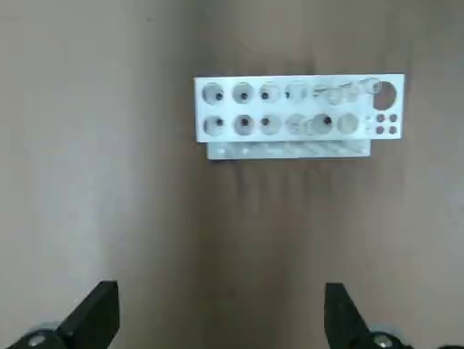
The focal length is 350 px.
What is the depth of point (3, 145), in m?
0.479
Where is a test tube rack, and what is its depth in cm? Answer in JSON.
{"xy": [300, 108], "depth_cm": 37.5}
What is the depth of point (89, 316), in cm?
11.4
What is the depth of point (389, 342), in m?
0.093
